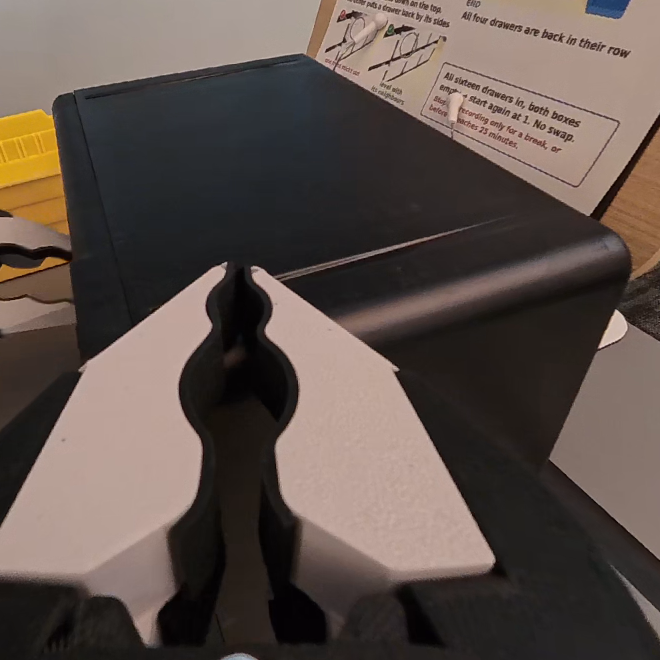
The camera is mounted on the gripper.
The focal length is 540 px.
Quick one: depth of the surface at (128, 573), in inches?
Approximately 2.5 inches.

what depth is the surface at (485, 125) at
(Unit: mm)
Approximately 330 millimetres.

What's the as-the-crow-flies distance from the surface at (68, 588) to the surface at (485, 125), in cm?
Approximately 33.1 centimetres.

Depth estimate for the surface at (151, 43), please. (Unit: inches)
Approximately 103.8 inches.

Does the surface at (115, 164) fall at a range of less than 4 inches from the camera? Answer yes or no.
No.

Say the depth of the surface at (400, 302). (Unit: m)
Approximately 0.152 metres.

